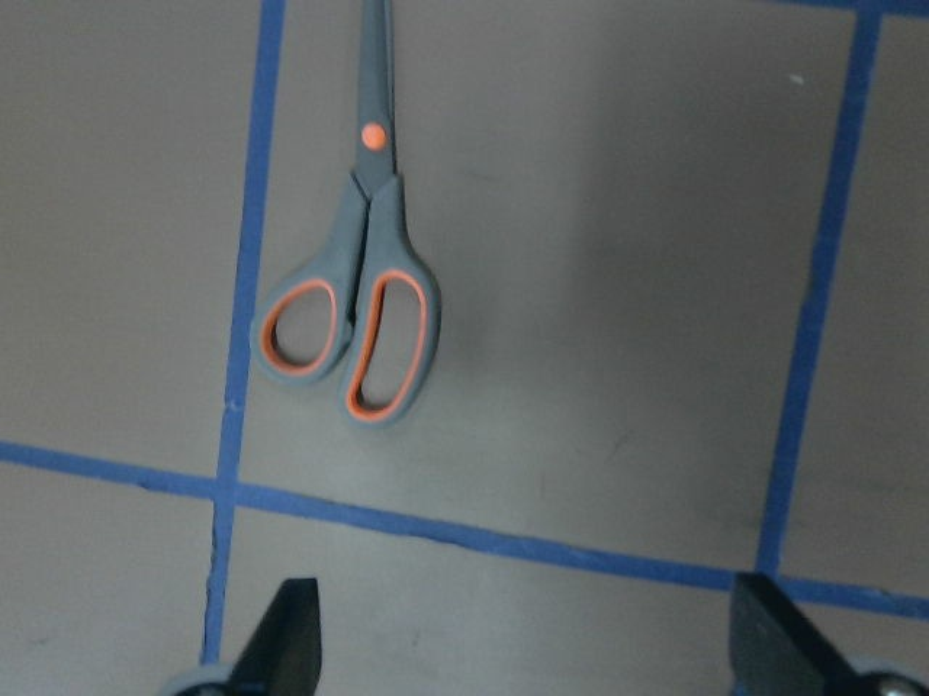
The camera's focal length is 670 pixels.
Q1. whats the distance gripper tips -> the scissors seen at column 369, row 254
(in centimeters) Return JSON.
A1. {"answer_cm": 16.6}

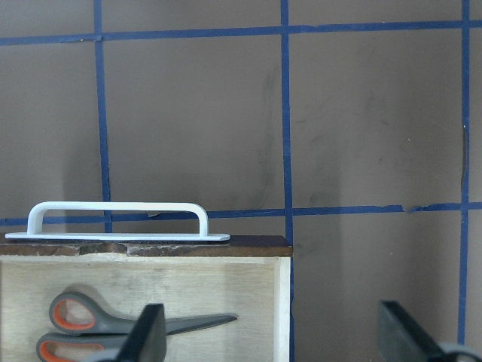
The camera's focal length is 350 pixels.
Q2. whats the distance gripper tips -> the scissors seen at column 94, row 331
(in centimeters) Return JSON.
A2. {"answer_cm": 26.5}

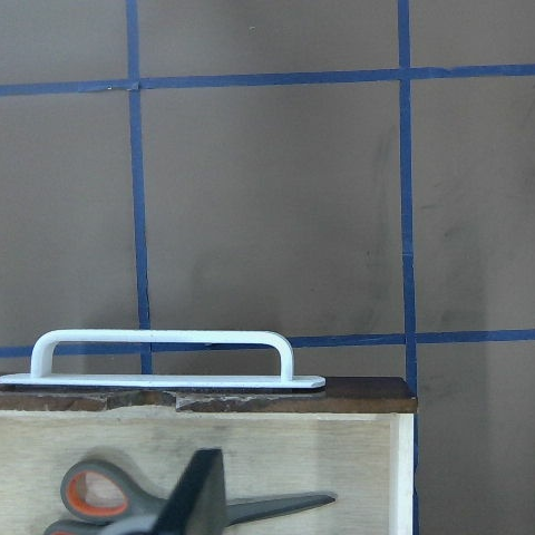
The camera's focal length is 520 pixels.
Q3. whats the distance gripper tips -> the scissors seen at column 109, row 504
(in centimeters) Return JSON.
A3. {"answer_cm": 28.8}

